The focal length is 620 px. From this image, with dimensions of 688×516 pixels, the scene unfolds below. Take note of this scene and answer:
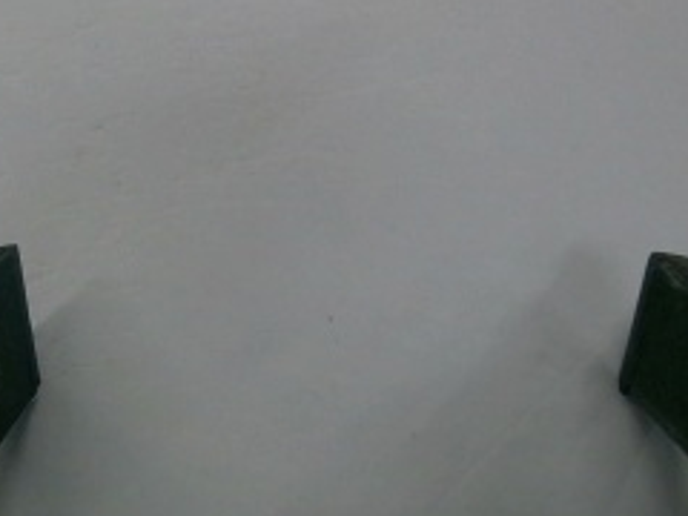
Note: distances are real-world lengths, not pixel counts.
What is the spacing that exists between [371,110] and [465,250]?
0.112 ft

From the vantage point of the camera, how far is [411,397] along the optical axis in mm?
98

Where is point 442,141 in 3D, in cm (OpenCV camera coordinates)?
(1.9, -2.2, 12.2)

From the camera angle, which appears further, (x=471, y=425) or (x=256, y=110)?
(x=256, y=110)

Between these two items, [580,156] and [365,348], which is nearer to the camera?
[365,348]

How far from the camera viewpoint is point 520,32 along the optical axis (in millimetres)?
137

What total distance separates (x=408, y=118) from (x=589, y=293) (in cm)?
4.6

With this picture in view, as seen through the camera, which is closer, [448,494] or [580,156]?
[448,494]

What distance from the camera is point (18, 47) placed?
122 mm

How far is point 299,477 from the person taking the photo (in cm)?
9.0

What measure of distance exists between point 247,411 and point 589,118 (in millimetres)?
88

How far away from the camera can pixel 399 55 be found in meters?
0.131

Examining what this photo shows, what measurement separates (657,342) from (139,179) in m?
0.086

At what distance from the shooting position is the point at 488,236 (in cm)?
11.3

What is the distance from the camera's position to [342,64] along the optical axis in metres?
0.128

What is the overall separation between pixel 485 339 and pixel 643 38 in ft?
0.265

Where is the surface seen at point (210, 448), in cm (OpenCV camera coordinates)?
(-2.0, 2.9, 9.1)

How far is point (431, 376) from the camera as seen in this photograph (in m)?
0.100

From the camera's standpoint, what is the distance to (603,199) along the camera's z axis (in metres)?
0.119

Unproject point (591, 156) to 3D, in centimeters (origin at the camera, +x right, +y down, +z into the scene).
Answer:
(4.7, -1.9, 12.4)
